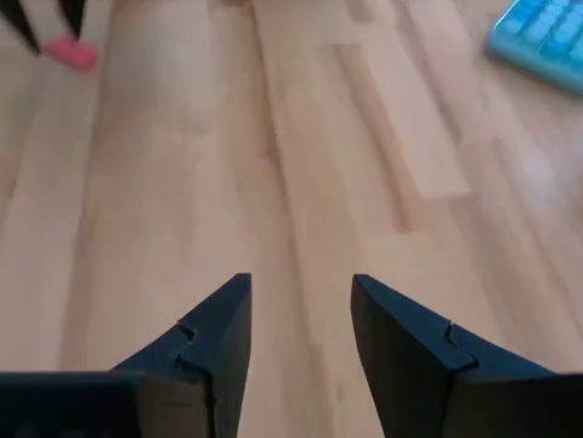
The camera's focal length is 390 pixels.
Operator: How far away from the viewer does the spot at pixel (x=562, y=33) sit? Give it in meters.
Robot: I'd say 0.363 m.
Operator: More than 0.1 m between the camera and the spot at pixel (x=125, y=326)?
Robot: yep
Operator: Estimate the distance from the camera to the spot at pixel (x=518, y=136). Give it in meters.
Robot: 0.325 m, roughly.
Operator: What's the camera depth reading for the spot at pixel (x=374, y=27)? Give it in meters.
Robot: Close to 0.387 m.
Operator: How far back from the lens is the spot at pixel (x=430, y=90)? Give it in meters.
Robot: 0.345 m from the camera.
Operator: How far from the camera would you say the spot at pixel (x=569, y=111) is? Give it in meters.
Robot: It's roughly 0.347 m from the lens.
